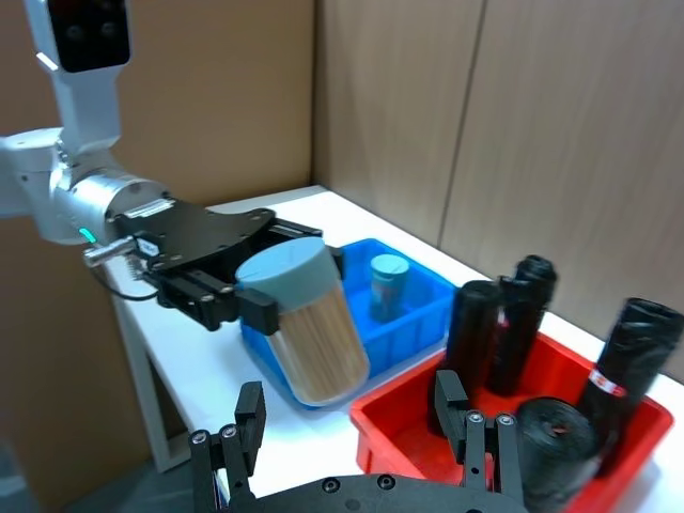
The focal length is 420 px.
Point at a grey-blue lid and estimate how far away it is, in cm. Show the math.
Pixel: (295, 271)
Endpoints: (255, 290), (331, 257)
Apparent size = sqrt((331 - 255)^2 + (290 - 257)^2) = 83 px
Physical size ≈ 4.1 cm
Depth = focal length * physical size / apparent size = 420 * 4.1 / 83 = 20.7 cm
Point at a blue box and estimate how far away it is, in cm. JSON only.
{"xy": [390, 342], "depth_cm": 46.5}
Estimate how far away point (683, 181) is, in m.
0.45
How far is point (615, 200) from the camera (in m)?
0.51
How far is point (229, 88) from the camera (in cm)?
78.9
